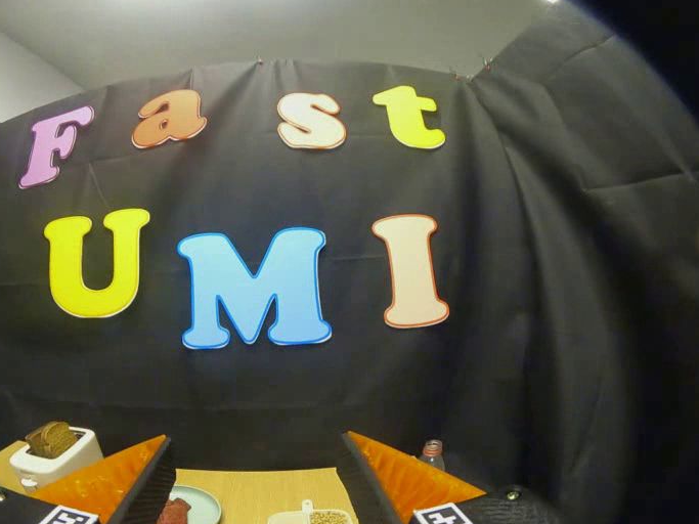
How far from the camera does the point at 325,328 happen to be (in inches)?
29.23

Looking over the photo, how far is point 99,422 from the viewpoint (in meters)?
0.55

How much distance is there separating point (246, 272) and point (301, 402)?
37.0 cm

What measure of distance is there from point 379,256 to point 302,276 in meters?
0.20

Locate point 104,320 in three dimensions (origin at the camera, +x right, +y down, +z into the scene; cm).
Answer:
(-57.7, 15.1, 61.5)

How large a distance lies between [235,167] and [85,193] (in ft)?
1.41

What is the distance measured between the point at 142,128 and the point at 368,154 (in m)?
0.65

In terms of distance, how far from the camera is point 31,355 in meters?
0.52

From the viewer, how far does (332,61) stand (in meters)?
0.99

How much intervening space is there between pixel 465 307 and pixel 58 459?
98.2 centimetres

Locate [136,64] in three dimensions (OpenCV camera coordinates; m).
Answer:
(-1.237, -1.598, 1.489)

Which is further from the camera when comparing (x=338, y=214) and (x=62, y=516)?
(x=338, y=214)

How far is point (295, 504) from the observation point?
0.48m

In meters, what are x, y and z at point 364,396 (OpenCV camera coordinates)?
(0.052, 0.357, 0.729)

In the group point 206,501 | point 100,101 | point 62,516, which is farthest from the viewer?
point 100,101

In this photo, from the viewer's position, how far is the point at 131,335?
629 mm

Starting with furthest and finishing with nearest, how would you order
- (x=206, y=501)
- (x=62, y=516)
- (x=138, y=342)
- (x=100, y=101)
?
(x=100, y=101) → (x=138, y=342) → (x=206, y=501) → (x=62, y=516)

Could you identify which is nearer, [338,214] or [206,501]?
[206,501]

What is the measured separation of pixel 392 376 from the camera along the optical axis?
0.75m

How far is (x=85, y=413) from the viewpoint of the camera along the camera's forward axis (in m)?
0.54

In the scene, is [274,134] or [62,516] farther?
[274,134]

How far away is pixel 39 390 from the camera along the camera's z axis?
0.50 m

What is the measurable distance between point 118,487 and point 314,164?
2.821 ft
